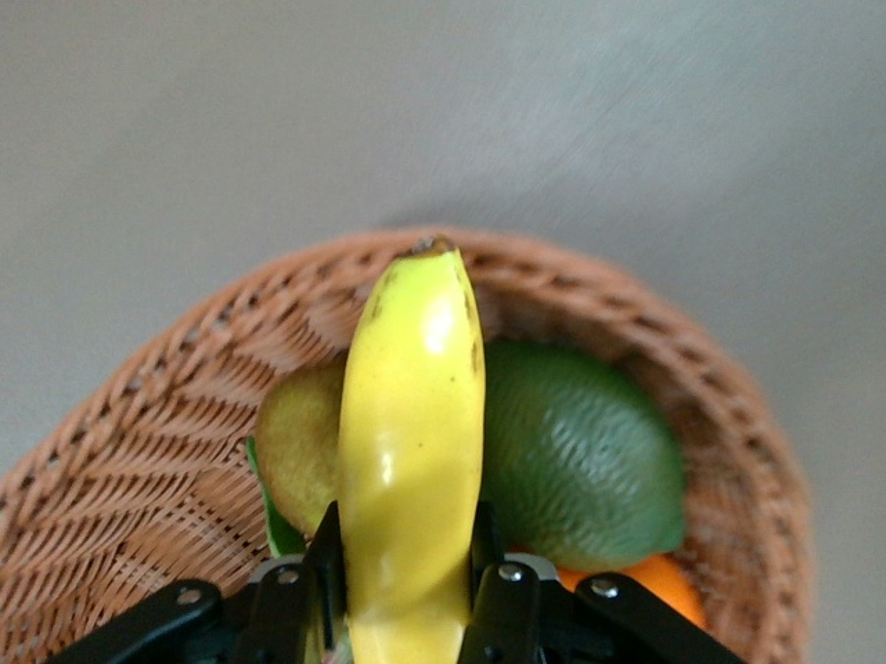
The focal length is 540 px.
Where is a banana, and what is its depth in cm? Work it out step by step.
Pixel: (410, 432)
Edge pixels: (340, 448), (481, 454)
Apparent size = sqrt((481 - 340)^2 + (454 - 448)^2) = 141 px
Physical size ≈ 3.6 cm
Distance = focal length * physical size / apparent size = 540 * 3.6 / 141 = 13.8 cm
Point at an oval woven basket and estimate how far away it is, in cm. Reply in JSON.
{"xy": [136, 497], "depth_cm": 20.5}
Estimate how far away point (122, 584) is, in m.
0.227
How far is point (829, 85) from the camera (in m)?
0.212
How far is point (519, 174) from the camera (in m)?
0.219
